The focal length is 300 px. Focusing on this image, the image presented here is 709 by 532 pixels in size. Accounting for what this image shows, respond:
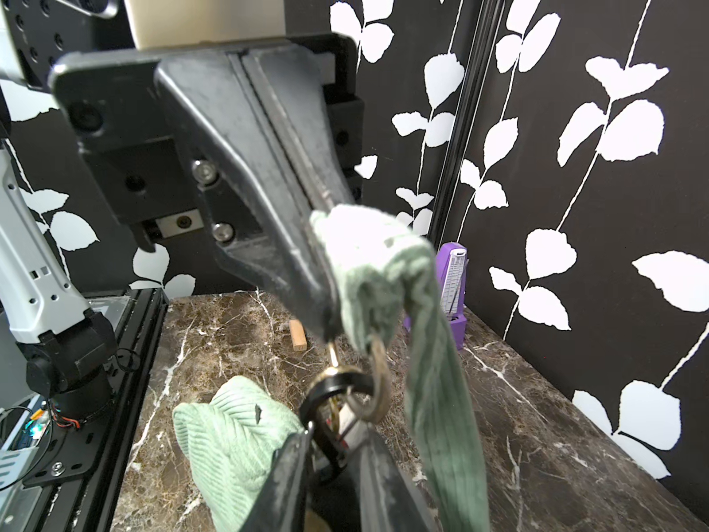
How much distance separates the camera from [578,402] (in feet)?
1.807

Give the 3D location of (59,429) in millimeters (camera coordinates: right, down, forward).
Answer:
(-398, 205, 361)

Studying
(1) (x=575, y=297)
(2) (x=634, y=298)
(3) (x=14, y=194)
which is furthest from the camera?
(1) (x=575, y=297)

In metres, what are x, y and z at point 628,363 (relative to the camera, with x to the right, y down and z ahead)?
(0.412, 0.139, 0.485)

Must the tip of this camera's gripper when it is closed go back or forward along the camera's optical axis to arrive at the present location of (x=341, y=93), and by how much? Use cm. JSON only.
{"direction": "forward", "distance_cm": 2.7}

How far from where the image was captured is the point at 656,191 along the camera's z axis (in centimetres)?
44.5

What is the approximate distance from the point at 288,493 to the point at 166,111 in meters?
0.096

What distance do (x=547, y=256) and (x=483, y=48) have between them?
431 mm

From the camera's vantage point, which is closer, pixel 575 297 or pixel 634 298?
pixel 634 298

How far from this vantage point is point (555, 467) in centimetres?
44.1

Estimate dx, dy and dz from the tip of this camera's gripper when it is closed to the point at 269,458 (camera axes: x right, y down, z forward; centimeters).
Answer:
(-3.2, 3.0, 3.8)

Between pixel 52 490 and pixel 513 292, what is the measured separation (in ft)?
2.605

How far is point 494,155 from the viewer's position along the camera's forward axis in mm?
688

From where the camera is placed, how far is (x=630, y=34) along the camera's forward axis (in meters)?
0.463

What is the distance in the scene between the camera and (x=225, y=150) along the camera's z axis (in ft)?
0.218

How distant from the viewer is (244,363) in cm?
51.5

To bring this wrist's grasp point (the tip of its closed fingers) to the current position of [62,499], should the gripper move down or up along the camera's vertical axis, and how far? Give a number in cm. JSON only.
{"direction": "down", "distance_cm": 19.7}

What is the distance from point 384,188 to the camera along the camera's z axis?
0.767m

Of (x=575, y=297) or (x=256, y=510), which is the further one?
(x=575, y=297)

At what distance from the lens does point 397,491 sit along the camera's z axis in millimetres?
66

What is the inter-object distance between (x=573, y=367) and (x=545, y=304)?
11.0 centimetres

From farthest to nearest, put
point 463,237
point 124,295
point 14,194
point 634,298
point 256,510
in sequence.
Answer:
point 463,237, point 124,295, point 634,298, point 14,194, point 256,510

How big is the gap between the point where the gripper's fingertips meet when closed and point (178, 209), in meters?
0.093

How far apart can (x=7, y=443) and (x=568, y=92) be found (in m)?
0.959

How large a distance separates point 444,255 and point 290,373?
342 mm

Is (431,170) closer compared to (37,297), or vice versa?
(37,297)

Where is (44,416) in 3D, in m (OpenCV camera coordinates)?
(-0.428, 0.193, 0.369)
